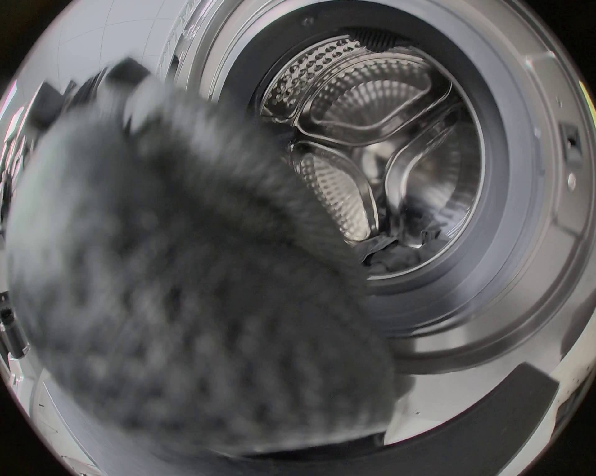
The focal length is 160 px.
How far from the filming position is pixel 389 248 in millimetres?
259

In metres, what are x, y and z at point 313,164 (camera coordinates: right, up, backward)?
(0.043, 0.212, -0.436)

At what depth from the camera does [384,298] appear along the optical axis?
17.1 cm

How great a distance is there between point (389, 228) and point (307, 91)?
418mm

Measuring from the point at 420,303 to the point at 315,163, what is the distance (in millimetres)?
418

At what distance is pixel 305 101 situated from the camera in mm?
357

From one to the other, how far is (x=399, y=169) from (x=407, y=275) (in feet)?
0.781

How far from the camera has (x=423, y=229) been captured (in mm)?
333

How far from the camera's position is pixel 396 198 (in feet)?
1.067

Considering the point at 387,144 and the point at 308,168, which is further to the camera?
the point at 308,168

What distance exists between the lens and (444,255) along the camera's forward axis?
0.131m

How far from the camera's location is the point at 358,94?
28.2 cm

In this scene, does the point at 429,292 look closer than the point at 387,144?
Yes

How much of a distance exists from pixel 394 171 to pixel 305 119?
275 millimetres

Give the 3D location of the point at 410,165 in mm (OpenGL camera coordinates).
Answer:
(232, 152, -276)

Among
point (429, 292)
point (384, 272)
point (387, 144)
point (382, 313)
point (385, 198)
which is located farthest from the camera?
point (385, 198)

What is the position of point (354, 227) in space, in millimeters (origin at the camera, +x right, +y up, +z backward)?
(159, 31, -444)

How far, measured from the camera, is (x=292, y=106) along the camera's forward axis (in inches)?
14.07

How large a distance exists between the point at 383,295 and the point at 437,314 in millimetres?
90

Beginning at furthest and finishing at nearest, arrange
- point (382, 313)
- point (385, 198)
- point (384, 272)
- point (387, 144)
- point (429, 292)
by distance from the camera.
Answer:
point (385, 198), point (387, 144), point (384, 272), point (382, 313), point (429, 292)

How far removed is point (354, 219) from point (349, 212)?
0.025m

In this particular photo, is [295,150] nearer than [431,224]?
No

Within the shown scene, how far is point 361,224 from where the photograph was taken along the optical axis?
42.7cm
